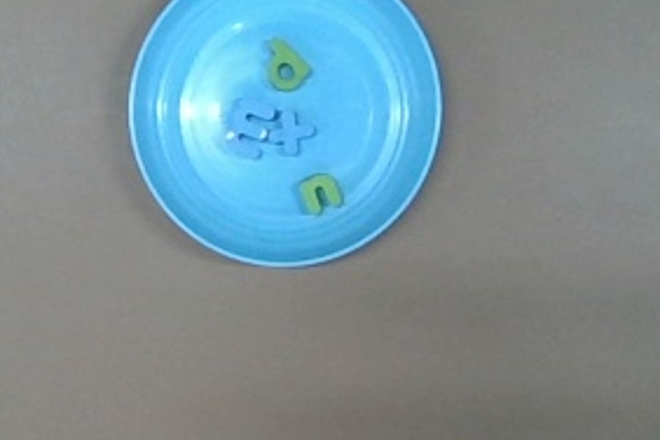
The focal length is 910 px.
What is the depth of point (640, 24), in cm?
59.4
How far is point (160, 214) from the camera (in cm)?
61.5
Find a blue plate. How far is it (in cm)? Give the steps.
Pixel: (284, 85)
Edges: (132, 108), (441, 108)
Span in the image = 441 - 132 = 309 px
Real span ≈ 19.8 cm
Depth = focal length * real span / span in the image = 910 * 19.8 / 309 = 58.3 cm
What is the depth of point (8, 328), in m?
0.626
